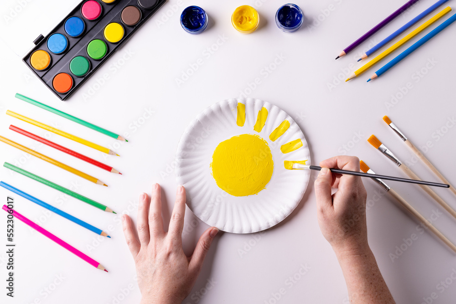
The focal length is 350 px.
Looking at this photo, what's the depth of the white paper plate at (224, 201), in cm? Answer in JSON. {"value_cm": 48.6}
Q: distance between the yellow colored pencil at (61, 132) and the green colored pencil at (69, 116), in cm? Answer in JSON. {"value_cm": 2.6}
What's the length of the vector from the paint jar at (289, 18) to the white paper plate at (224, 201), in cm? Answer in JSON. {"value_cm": 27.9}
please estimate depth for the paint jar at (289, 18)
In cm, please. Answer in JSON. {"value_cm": 50.8}
